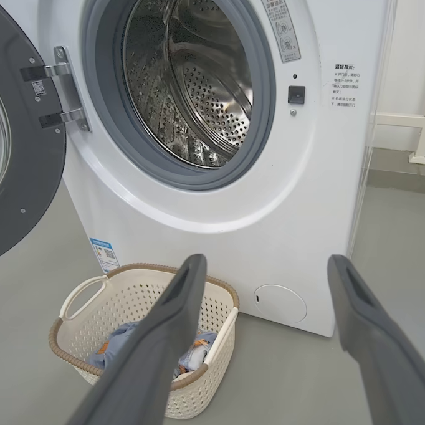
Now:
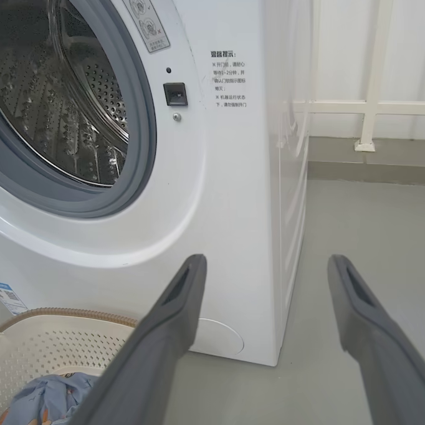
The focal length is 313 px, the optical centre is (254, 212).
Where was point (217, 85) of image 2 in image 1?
[335, 89]
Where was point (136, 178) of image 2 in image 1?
[246, 160]
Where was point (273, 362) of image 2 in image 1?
[330, 334]
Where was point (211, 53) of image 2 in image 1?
[335, 66]
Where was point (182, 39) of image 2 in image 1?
[313, 54]
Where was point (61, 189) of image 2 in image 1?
[174, 166]
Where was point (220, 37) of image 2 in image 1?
[346, 54]
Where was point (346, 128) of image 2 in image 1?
[401, 141]
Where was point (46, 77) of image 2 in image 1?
[154, 75]
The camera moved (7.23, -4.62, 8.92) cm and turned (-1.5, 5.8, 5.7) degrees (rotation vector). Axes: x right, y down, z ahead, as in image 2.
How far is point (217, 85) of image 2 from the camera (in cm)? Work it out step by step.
Match in image 1: (335, 89)
Lens distortion: small
With the camera's turn undone = (335, 89) rotated by (1.5, -5.8, -5.7) degrees = (290, 76)
Shift in x = 290 - 217 = 73 px
Pixels from centre = 290 - 254 = 36 px
Depth = (focal length * move right - pixels from centre * move ahead) / shift = (313 * 7.23 - 36 * 8.92) / 73 = (2262.99 - 321.12) / 73 = 1941.87 / 73 = 26.6 cm
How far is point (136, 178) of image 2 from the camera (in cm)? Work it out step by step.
Match in image 1: (246, 160)
Lens distortion: small
With the camera's turn undone = (246, 160) rotated by (1.5, -5.8, -5.7) degrees = (208, 154)
Shift in x = 208 - 136 = 72 px
Pixels from centre = 208 - 254 = -46 px
Depth = (focal length * move right - pixels from centre * move ahead) / shift = (313 * 7.23 - (-46) * 8.92) / 72 = (2262.99 - (-410.32)) / 72 = 2673.31 / 72 = 37.1 cm
